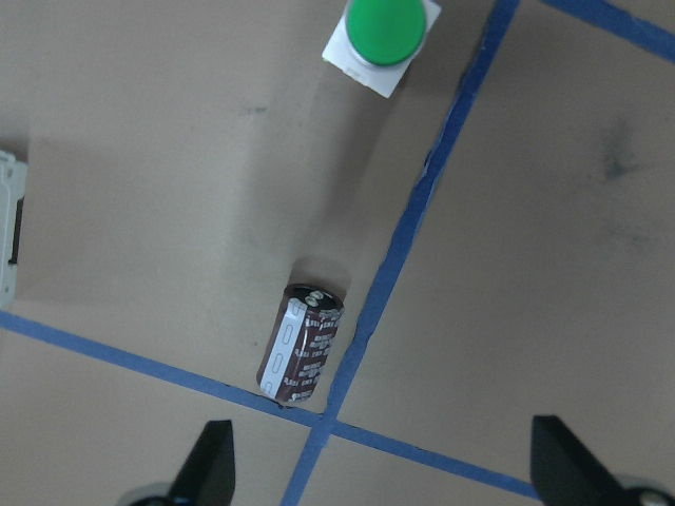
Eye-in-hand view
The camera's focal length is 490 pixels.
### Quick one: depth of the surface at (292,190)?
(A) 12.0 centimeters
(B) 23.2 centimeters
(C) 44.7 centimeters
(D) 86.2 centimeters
B

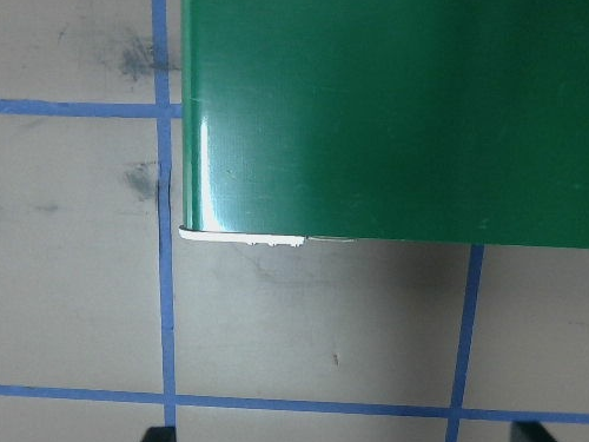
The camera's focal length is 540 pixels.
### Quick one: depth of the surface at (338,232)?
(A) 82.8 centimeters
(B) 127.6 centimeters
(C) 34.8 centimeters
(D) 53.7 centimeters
C

